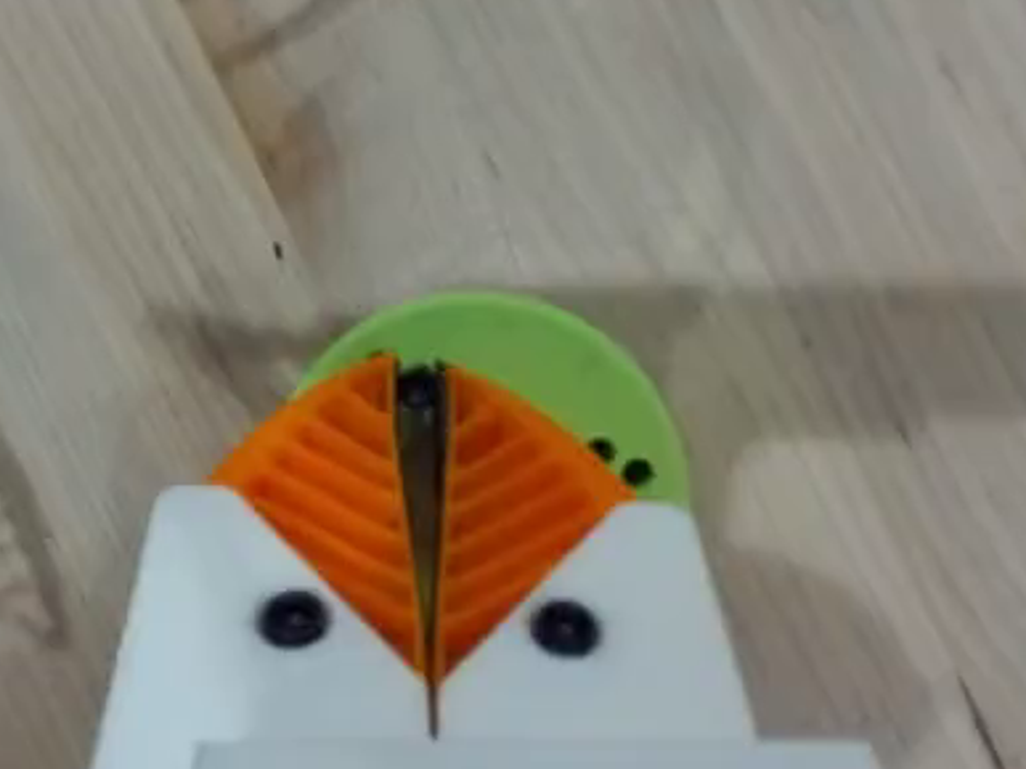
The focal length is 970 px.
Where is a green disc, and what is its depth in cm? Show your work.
Pixel: (576, 377)
Edges: (356, 324), (674, 426)
Apparent size = √((674 − 356)² + (426 − 324)²) = 334 px
Real size ≈ 6.8 cm
Depth = focal length × real size ÷ apparent size = 970 × 6.8 ÷ 334 = 19.7 cm
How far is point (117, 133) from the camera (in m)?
0.227
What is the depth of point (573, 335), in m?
0.198
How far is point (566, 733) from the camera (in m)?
0.118
